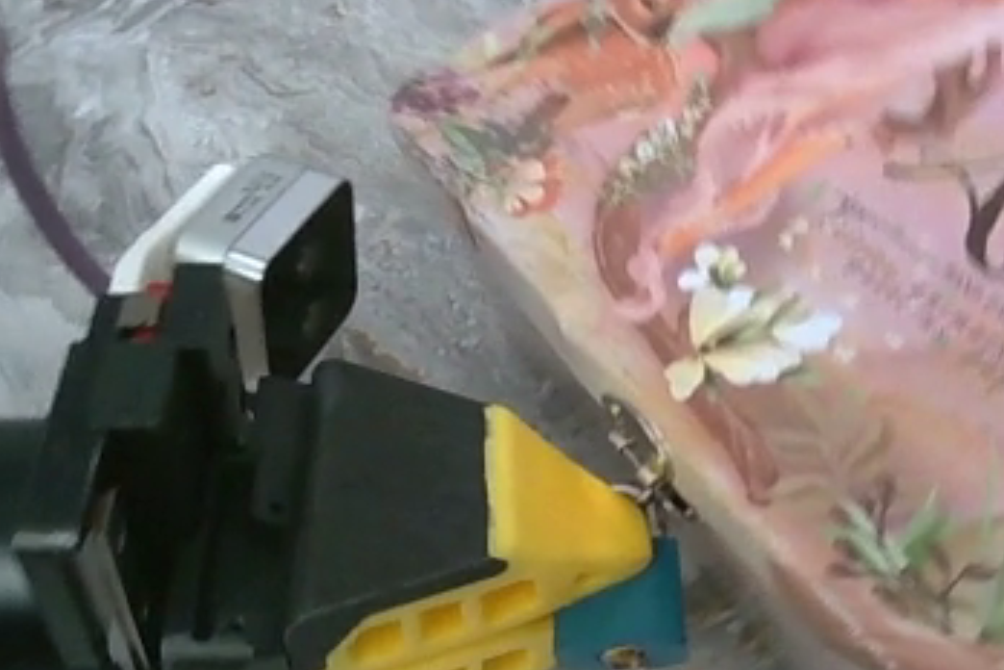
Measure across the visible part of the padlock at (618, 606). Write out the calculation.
True size ~ 2.4 cm
Edges: (560, 611), (684, 601)
Size in the image = sqrt((684 - 560)**2 + (611 - 601)**2) = 124 px
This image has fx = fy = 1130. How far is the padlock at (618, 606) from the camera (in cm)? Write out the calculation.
Depth = focal length * true size / size in the image = 1130 * 2.4 / 124 = 21.9 cm
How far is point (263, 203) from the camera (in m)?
0.249
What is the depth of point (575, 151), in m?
0.250
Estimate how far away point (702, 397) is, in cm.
20.4
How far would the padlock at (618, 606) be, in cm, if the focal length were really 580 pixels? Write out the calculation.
Depth = focal length * true size / size in the image = 580 * 2.4 / 124 = 11.2 cm
